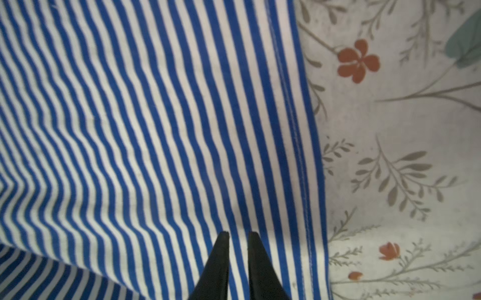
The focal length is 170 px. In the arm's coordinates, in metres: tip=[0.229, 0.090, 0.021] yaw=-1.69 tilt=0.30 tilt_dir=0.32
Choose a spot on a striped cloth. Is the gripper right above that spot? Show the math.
Striped cloth: at (159, 142)
Spot straight below the gripper: (242, 227)
Gap right in the picture ≈ -0.051 m
Gap up in the picture ≈ 0.050 m
Picture right, in the arm's axes = (cos(yaw), sin(yaw)) = (cos(-1.69), sin(-1.69)) = (-0.119, -0.993)
Picture up, in the arm's axes = (-sin(yaw), cos(yaw)) = (0.993, -0.119)
Move = gap right × picture right + gap up × picture up = -0.051 × (-0.119, -0.993) + 0.050 × (0.993, -0.119) = (0.056, 0.045) m
Target = tip + move = (0.229, 0.090) + (0.056, 0.045) = (0.285, 0.135) m
Distance to move = √(0.056² + 0.045²) = 0.072 m
Lined up (within 0.02 m)? 0.072 ≥ 0.02, so no
